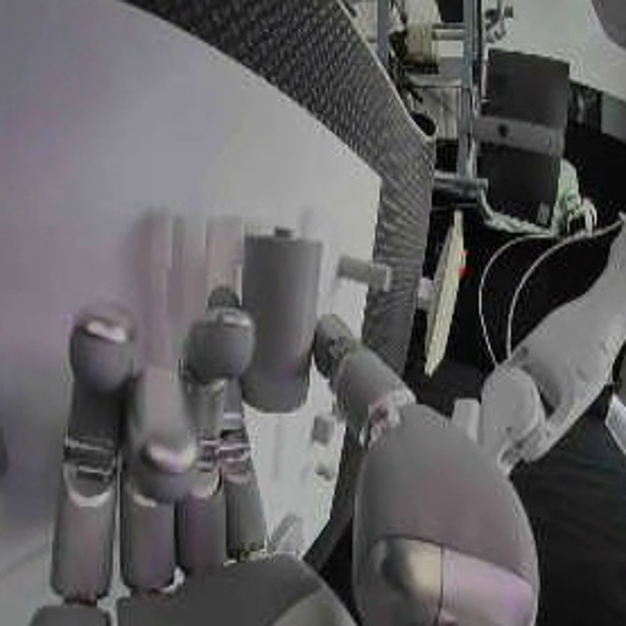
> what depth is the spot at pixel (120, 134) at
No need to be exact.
9cm.
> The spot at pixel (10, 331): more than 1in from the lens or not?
Yes.
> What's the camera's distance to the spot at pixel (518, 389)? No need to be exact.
33cm.
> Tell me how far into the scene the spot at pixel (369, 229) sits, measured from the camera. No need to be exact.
32cm.
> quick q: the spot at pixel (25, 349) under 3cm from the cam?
No.
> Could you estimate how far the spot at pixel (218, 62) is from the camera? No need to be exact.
12cm.
